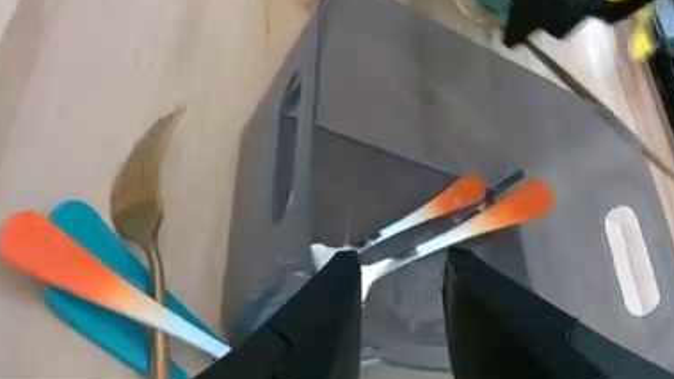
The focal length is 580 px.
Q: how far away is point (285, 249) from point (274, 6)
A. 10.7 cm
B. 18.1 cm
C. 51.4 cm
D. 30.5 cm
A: B
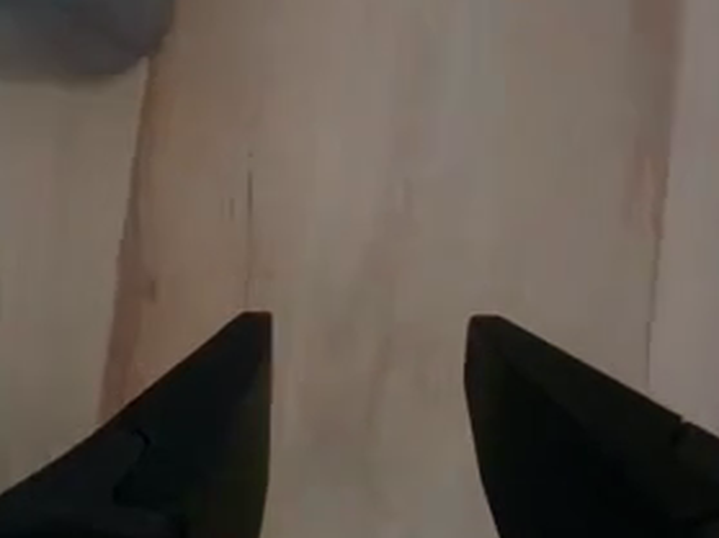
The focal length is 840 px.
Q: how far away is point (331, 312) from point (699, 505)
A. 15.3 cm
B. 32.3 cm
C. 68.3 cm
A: A
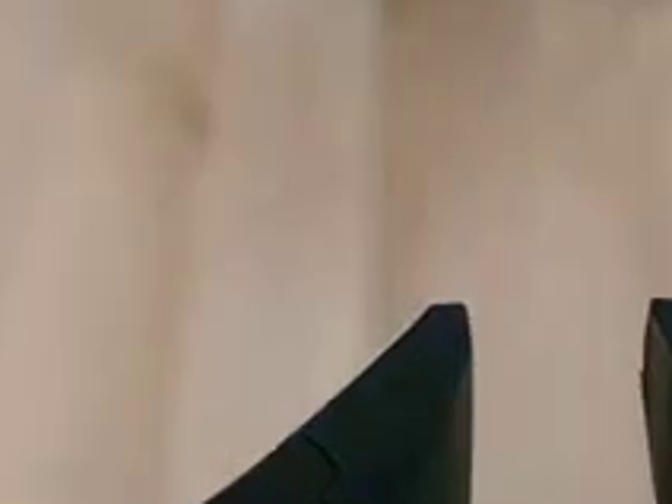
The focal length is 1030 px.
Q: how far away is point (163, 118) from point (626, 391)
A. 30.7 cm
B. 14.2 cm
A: B
